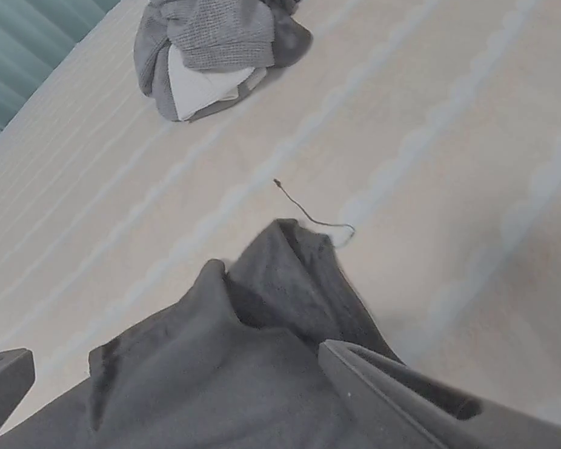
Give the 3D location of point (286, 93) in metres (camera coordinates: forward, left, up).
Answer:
(0.274, -0.010, 0.116)

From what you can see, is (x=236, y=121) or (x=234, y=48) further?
(x=236, y=121)

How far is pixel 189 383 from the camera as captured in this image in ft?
0.605

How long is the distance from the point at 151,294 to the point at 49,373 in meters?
0.151

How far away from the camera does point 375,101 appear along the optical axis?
0.762ft

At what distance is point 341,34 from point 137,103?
28.6 centimetres

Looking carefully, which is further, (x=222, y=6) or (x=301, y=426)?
(x=222, y=6)

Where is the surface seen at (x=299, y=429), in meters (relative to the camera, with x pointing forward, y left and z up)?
(0.154, -0.016, -0.105)

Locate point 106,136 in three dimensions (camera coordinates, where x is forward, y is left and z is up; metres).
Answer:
(0.394, 0.246, 0.128)

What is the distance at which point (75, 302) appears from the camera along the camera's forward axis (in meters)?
0.271

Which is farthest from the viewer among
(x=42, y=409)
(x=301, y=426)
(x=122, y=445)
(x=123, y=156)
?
(x=123, y=156)

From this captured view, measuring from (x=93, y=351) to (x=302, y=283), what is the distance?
176mm

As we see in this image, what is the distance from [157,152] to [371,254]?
0.243 metres

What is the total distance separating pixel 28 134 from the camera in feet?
2.064

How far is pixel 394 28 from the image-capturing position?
0.253 m

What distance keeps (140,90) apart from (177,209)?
259mm

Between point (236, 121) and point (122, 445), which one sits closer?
point (122, 445)

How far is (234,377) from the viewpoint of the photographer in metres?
0.180

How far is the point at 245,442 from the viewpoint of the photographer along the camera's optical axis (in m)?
0.160

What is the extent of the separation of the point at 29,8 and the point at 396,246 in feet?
5.003

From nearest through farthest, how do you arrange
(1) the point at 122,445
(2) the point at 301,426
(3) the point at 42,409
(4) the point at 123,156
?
(2) the point at 301,426
(1) the point at 122,445
(3) the point at 42,409
(4) the point at 123,156

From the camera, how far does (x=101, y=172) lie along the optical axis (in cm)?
35.3

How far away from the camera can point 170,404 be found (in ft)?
0.599
